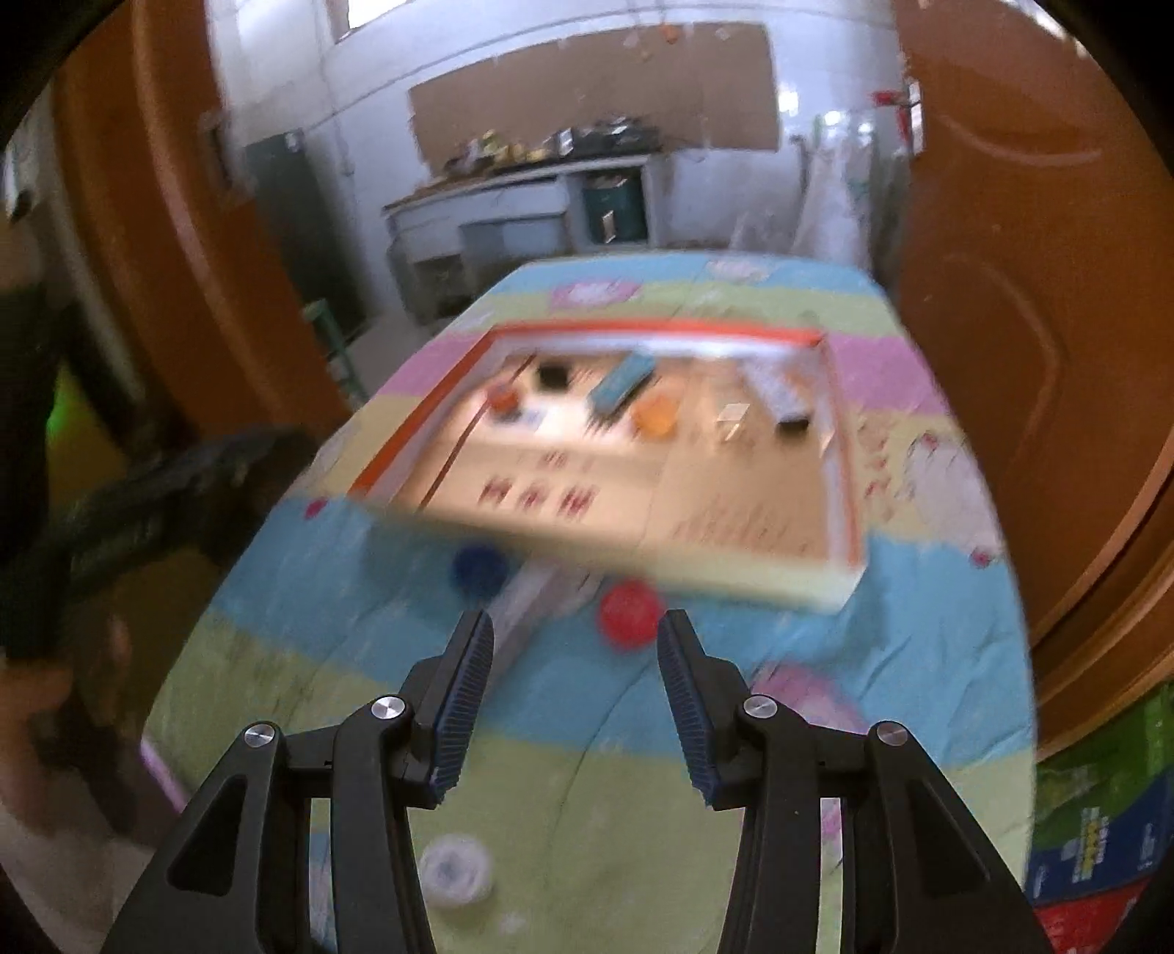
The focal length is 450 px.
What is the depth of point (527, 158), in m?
1.675
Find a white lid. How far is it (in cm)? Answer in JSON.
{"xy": [456, 869], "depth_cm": 13.0}
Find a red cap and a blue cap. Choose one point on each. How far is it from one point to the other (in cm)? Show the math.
Red cap: at (630, 613), depth ≈ 20.2 cm
Blue cap: at (478, 569), depth ≈ 23.8 cm
Offset across the image ≈ 7.9 cm
Depth offset = 23.8 - 20.2 = 3.6 cm
Distance = √(offset across the image² + depth offset²) = √(7.9² + 3.6²) = 8.7 cm
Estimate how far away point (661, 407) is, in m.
0.294
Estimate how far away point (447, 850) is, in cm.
13.6
